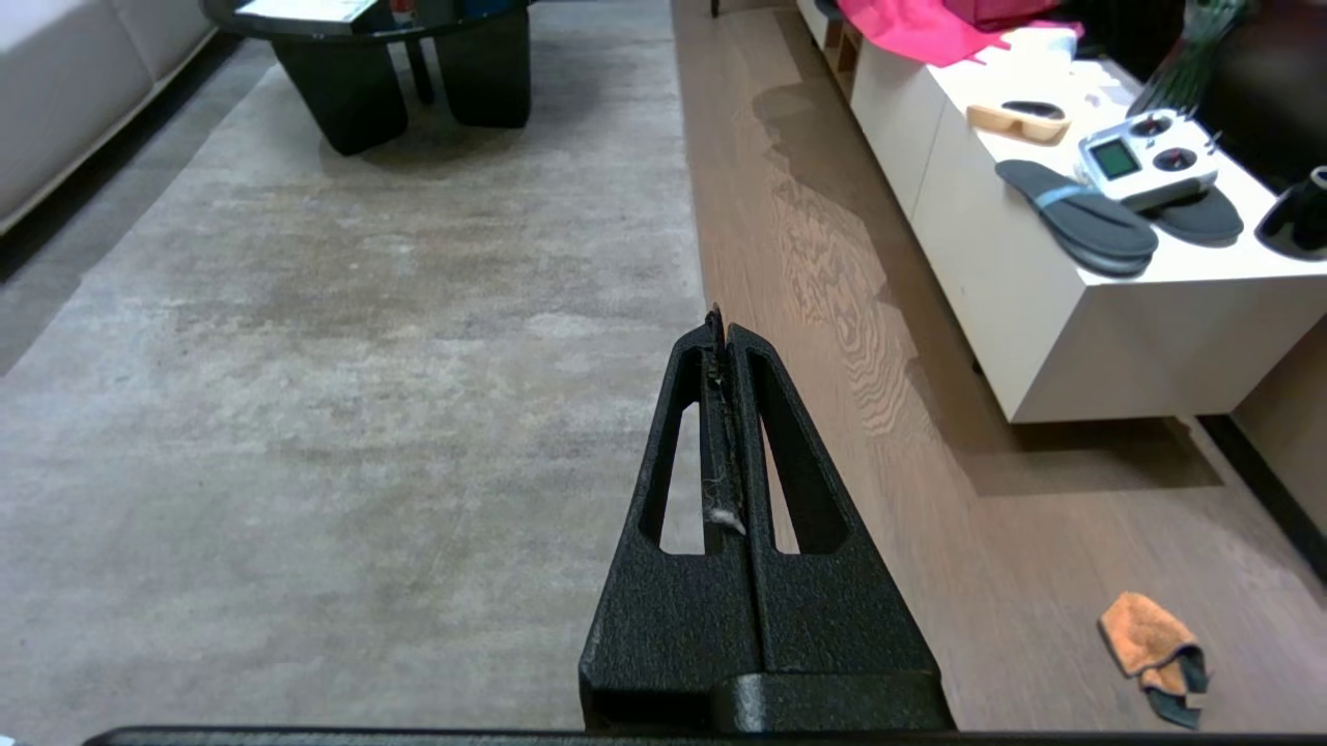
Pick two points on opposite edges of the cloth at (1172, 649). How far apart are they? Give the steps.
Actual span ≈ 9.0 cm
Opposite edges: (1139, 676), (1192, 634)
Span in pixels = sqrt((1192 - 1139)^2 + (676 - 634)^2) = 68 px
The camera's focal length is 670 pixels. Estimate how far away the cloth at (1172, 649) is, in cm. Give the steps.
Distance = focal length * actual span / span in pixels = 670 * 9.0 / 68 = 88.7 cm
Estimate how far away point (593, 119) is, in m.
2.06
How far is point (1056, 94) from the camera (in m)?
1.12
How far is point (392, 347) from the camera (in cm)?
139.1
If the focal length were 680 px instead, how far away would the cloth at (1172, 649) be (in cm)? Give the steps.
Distance = focal length * actual span / span in pixels = 680 * 9.0 / 68 = 90.0 cm
